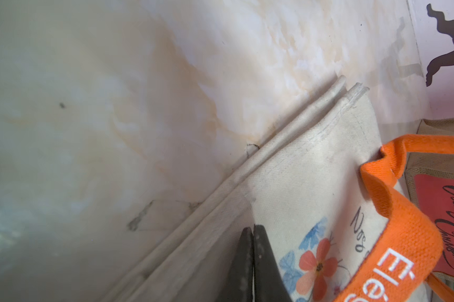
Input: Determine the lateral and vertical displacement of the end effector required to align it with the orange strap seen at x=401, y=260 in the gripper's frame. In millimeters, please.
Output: 93 millimetres right and 23 millimetres down.
